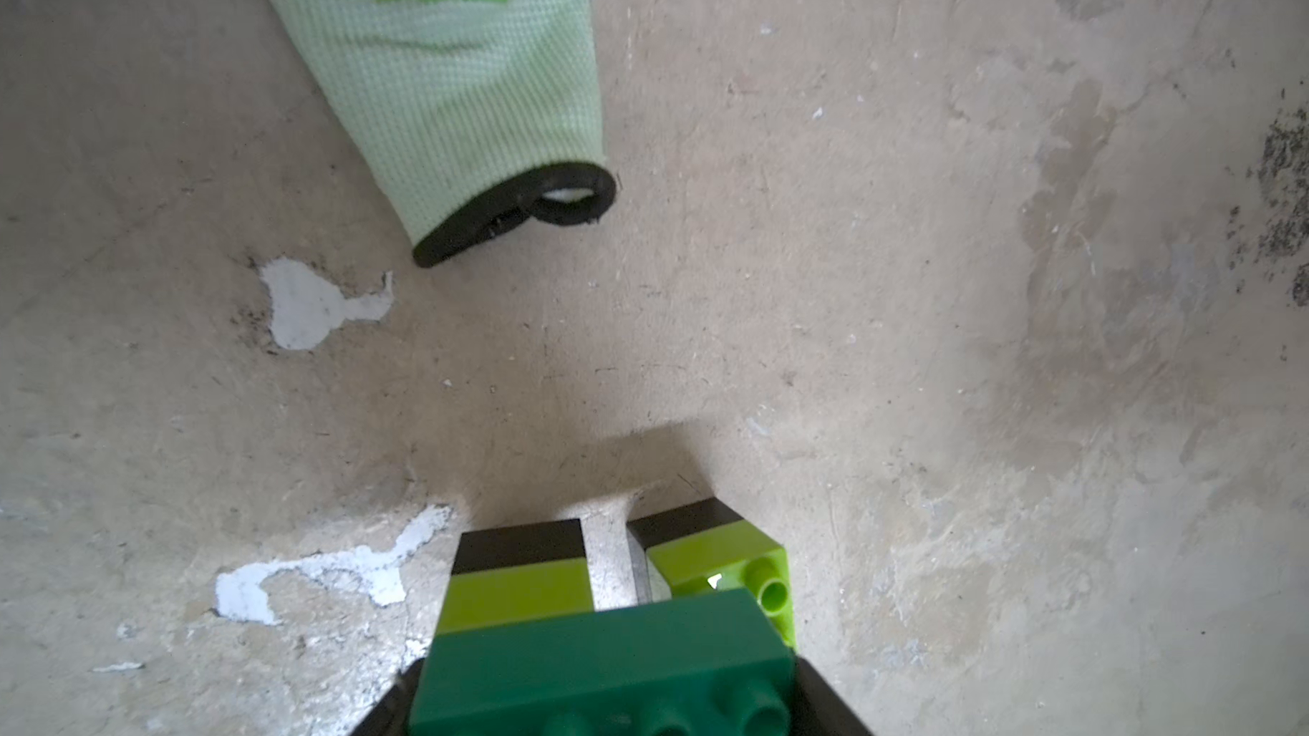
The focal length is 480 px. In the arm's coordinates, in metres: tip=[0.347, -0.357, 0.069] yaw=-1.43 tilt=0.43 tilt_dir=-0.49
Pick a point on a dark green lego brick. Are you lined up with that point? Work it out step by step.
Dark green lego brick: at (595, 727)
Where the gripper would land: (615, 686)
Offset right in the picture ≈ -0.007 m
Offset up in the picture ≈ 0.005 m (measured parallel to the ground, though from here the point appears below the landing spot)
Picture right, in the arm's axes = (cos(yaw), sin(yaw)) = (cos(-1.43), sin(-1.43)) = (0.140, -0.990)
Picture up, in the arm's axes = (-sin(yaw), cos(yaw)) = (0.990, 0.140)
Move = offset right × picture right + offset up × picture up = -0.007 × (0.140, -0.990) + 0.005 × (0.990, 0.140) = (0.004, 0.008) m
Goal = tip + move = (0.347, -0.357) + (0.004, 0.008) = (0.351, -0.349) m
Length of the move = √(0.004² + 0.008²) = 0.009 m
Lined up (within 0.02 m)? 0.009 < 0.02, so yes
